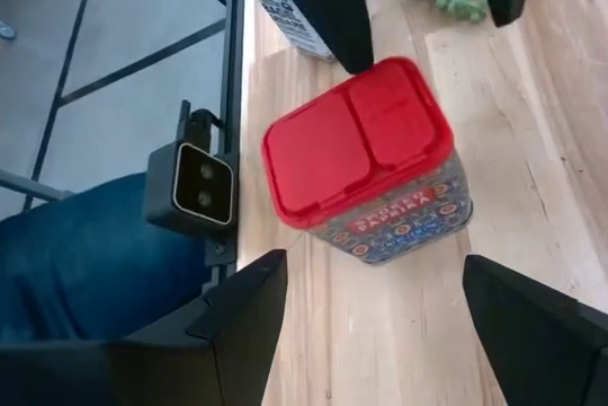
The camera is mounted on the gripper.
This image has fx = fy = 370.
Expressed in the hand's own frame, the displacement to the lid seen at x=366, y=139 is 0.3 cm to the left, 3.4 cm up and 2.6 cm forward.
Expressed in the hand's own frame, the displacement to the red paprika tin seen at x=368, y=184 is 0.3 cm to the left, 2.1 cm up and 1.8 cm forward.
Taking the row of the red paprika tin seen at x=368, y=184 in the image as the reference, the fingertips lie below it.
